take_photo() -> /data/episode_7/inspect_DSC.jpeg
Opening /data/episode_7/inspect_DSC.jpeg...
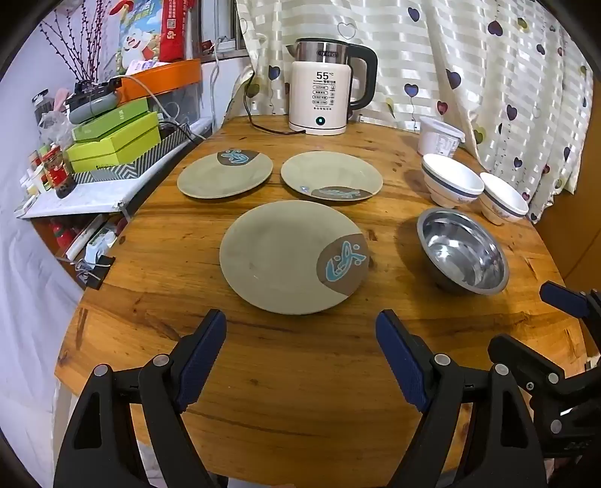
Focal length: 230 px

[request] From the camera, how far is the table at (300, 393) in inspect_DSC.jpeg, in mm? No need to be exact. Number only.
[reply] 151
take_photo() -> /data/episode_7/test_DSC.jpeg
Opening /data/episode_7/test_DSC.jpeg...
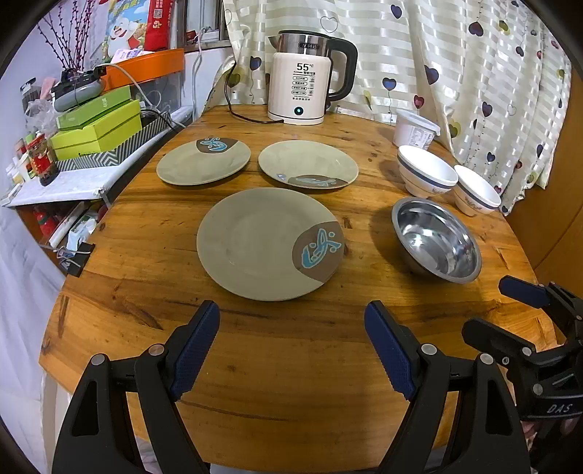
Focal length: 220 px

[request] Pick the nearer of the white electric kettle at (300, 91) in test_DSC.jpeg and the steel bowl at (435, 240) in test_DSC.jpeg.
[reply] steel bowl
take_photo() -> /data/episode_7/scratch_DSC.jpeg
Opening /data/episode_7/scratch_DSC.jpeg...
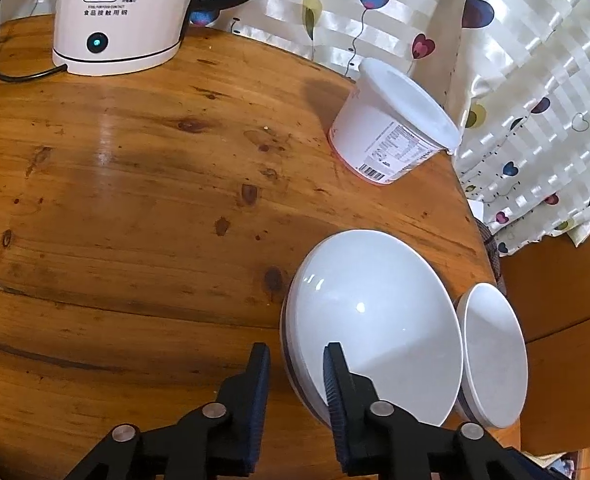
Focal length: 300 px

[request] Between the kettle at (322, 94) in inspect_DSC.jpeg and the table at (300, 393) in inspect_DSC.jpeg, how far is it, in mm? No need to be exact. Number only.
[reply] 524
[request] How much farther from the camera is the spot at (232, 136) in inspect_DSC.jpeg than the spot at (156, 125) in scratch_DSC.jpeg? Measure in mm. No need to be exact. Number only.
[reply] 276
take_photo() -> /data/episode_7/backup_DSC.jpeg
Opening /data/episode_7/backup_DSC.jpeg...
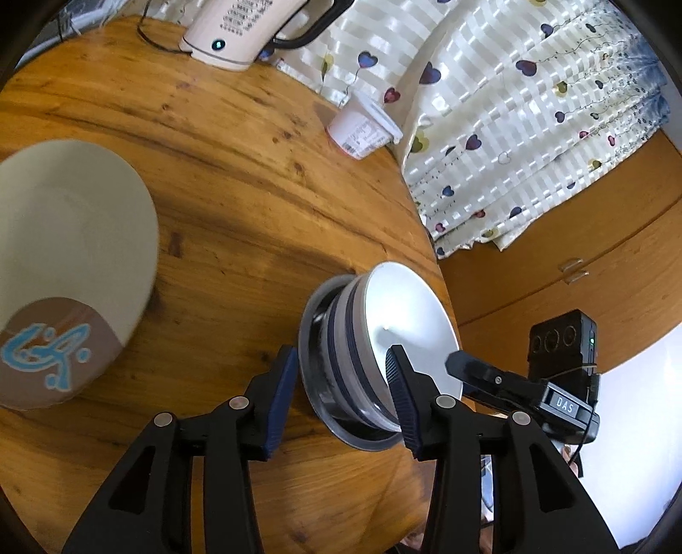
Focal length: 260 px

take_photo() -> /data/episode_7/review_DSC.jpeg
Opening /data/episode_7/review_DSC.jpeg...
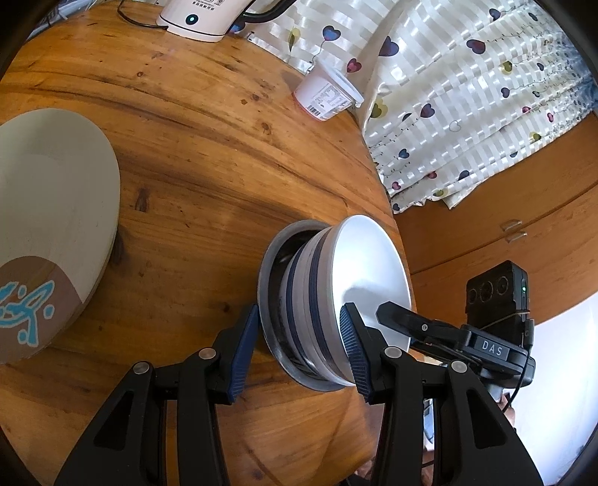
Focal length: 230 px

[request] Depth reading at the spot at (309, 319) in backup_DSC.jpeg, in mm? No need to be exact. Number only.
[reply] 153
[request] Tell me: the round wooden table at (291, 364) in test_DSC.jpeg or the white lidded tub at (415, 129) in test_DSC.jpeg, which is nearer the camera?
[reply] round wooden table
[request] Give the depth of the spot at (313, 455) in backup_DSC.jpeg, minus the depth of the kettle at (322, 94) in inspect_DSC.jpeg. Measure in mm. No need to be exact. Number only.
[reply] -260
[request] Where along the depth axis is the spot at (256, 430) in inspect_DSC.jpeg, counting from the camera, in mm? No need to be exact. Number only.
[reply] 129
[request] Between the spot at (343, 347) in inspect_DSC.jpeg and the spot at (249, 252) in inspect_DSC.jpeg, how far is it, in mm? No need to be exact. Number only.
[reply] 129
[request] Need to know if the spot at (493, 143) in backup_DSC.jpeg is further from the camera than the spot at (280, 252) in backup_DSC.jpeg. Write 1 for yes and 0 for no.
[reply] 1
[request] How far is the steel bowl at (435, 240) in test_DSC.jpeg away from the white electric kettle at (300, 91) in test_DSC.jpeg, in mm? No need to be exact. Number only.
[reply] 411
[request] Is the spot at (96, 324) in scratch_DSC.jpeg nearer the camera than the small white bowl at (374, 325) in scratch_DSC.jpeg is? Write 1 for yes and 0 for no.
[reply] 1
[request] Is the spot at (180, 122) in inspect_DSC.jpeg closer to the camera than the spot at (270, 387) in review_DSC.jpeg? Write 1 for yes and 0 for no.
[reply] 0
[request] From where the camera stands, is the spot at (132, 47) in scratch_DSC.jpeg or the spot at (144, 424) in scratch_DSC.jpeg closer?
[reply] spot at (144, 424) in scratch_DSC.jpeg
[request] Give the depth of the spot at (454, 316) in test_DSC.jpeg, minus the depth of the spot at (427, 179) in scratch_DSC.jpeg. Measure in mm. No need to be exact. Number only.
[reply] -176
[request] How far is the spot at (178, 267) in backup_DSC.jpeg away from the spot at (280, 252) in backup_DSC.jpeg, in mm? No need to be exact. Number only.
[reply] 89
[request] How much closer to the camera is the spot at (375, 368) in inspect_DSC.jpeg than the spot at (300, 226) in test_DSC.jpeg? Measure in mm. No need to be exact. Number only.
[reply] 84
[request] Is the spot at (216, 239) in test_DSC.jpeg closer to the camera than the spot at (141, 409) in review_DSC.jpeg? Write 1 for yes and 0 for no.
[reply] 0
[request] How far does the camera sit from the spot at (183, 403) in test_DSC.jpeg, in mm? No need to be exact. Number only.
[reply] 125
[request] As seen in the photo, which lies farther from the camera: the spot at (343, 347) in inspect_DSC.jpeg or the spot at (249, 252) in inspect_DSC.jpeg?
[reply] spot at (249, 252) in inspect_DSC.jpeg
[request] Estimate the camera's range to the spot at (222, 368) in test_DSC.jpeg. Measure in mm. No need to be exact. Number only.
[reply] 150
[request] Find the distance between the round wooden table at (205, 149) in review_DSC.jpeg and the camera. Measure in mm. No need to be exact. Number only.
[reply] 183
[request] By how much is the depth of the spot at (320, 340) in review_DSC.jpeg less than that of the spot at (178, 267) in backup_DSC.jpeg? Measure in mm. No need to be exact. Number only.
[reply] 35
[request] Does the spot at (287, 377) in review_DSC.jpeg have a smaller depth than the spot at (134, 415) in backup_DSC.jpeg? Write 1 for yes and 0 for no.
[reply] 0
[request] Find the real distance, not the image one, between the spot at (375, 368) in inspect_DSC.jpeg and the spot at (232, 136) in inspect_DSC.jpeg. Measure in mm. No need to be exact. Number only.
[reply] 531
